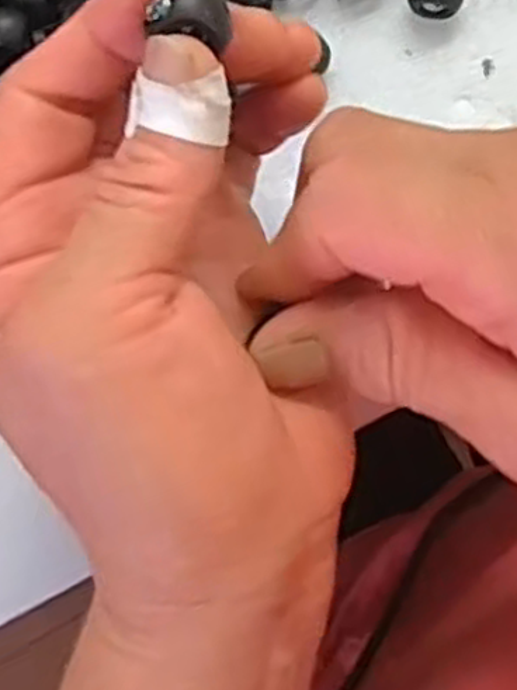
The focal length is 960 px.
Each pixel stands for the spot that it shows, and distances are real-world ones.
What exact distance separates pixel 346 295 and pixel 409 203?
0.109 feet

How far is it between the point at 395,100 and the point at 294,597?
6.01 inches

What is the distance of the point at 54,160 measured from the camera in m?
0.203

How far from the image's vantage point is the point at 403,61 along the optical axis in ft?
0.953

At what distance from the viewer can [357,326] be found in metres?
0.204

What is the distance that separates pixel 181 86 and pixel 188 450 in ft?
0.227

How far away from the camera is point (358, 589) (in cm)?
45.4

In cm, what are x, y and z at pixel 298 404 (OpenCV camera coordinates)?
(0.9, 1.2, 21.4)

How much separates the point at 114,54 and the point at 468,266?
0.291ft

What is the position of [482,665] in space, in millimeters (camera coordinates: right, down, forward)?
(71, 98, 316)

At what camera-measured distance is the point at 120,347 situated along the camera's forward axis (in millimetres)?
182

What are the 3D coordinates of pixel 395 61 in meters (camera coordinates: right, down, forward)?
(0.043, -0.089, 0.291)

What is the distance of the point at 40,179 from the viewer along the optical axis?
202mm

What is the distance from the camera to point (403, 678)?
0.355 meters

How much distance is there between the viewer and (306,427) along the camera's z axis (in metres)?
0.213

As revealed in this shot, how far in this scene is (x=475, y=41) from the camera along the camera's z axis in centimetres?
28.7
